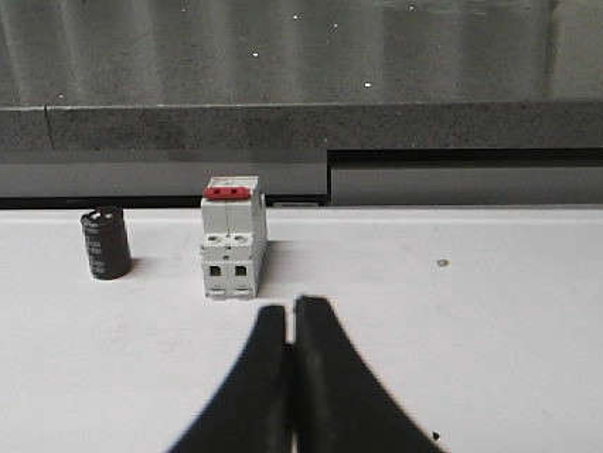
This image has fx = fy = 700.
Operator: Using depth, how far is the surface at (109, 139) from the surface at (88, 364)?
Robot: 0.213 m
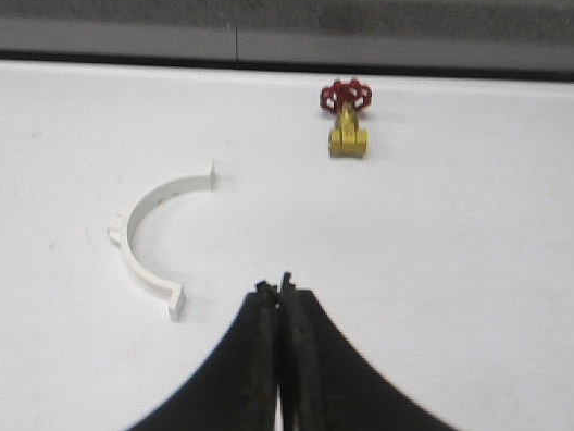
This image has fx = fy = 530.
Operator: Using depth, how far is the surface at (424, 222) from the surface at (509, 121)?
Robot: 0.170 m
